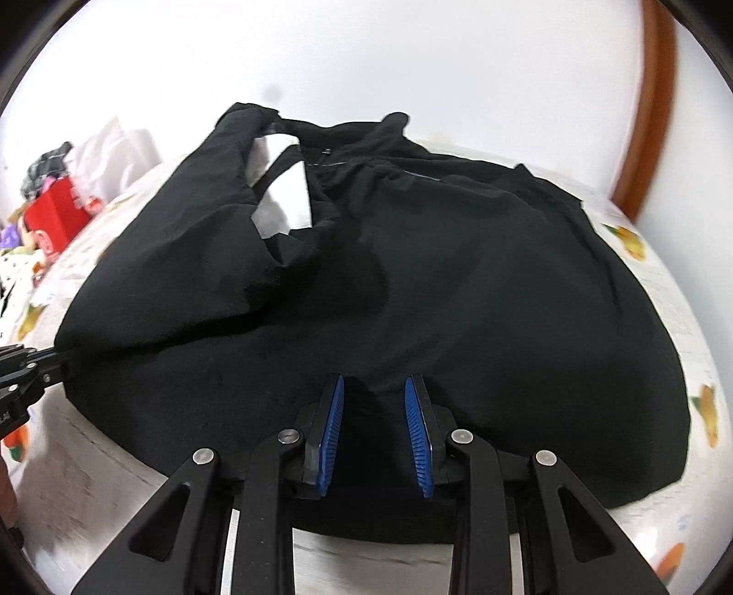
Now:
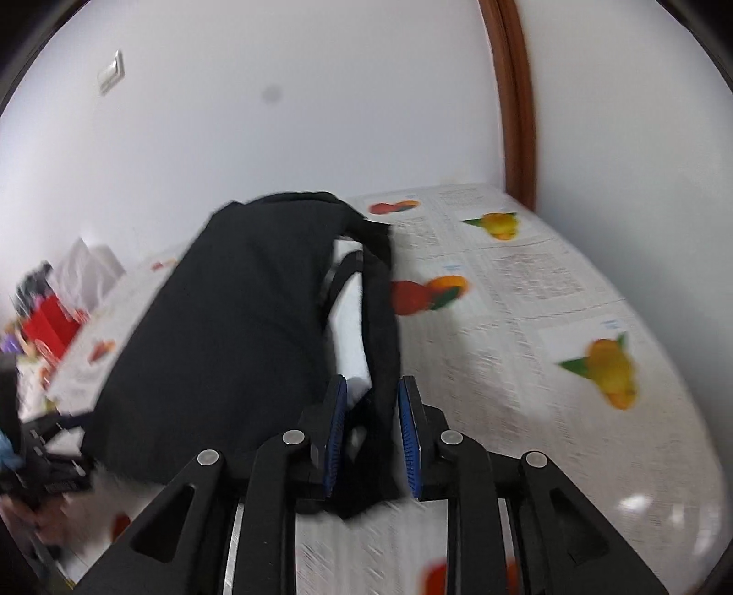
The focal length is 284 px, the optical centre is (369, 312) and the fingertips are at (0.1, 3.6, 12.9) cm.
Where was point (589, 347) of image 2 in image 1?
[701, 389]
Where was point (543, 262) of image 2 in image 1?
[667, 296]
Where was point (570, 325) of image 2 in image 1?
[689, 365]
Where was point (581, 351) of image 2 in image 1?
[697, 391]
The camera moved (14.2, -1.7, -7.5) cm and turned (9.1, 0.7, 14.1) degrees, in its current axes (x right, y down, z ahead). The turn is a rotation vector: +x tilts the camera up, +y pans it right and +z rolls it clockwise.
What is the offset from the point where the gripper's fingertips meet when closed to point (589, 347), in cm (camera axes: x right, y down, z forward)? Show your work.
Same point in image 1: (701, 389)
Lens distortion: too large to triangulate
Depth by eye ≈ 18.3 cm
Right of the camera ≈ 18.3 cm
Down from the camera ≈ 2.9 cm
From the fingertips = (right, down, depth) - fingertips = (18.3, 2.9, 18.3) - (0.1, 3.6, 12.9) = (18.2, -0.7, 5.4) cm
Would the fingertips close on that exact spot? no
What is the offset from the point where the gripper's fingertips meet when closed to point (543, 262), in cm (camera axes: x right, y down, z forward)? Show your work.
Same point in image 1: (667, 296)
Lens distortion: too large to triangulate
Depth by eye ≈ 28.0 cm
Right of the camera ≈ 20.1 cm
Down from the camera ≈ -5.8 cm
From the fingertips = (right, down, depth) - fingertips = (20.1, -5.8, 28.0) - (0.1, 3.6, 12.9) = (20.0, -9.4, 15.1) cm
Would the fingertips close on that exact spot? no
